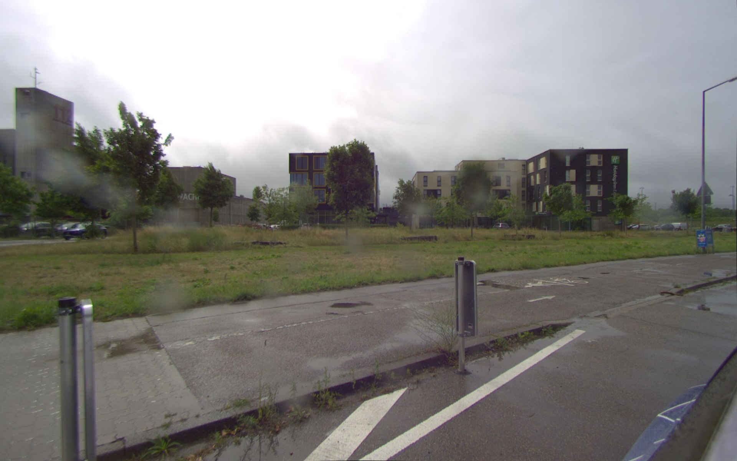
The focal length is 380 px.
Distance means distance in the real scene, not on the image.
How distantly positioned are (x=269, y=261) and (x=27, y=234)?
3730 cm

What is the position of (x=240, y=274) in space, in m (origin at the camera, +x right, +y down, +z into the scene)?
(-3.30, 1.25, 10.27)

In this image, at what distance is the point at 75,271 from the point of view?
1104 centimetres

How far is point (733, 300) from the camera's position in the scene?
752 centimetres

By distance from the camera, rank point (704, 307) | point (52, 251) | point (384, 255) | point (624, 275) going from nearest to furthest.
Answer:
point (704, 307) → point (624, 275) → point (384, 255) → point (52, 251)

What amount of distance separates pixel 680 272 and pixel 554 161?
7420cm

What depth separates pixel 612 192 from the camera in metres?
77.1

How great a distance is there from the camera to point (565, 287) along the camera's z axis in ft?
27.4

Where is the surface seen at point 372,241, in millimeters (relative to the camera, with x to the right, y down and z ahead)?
(612, 1079, 27181)

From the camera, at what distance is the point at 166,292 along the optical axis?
270 inches

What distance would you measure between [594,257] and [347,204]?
51.2 feet

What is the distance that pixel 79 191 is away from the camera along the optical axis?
2921cm

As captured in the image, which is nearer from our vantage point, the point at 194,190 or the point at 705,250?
the point at 705,250

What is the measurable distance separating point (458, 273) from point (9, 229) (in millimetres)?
46967

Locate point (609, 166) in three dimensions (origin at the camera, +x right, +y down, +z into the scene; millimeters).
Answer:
(49902, -11602, 77191)

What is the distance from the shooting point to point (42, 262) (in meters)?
13.1

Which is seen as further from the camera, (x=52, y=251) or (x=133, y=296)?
(x=52, y=251)

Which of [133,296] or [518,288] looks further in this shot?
[518,288]

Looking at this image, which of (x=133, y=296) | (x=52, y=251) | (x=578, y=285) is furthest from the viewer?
(x=52, y=251)

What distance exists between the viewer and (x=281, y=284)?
815 cm

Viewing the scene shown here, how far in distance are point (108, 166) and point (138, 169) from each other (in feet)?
4.06

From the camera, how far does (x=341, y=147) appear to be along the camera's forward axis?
25.5 meters

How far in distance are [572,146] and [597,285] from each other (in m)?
80.0
